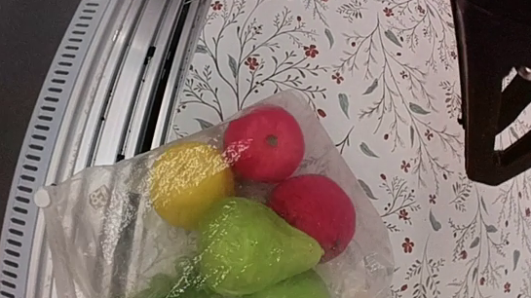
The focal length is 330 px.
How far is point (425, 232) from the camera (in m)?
0.350
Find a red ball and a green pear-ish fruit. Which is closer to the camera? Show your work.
Red ball: at (311, 202), depth ~ 25.5 cm
Green pear-ish fruit: at (249, 249), depth ~ 22.0 cm
Comparison: 22.0 < 25.5
Answer: green pear-ish fruit
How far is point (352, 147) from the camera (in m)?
0.361
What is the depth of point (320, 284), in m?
0.243
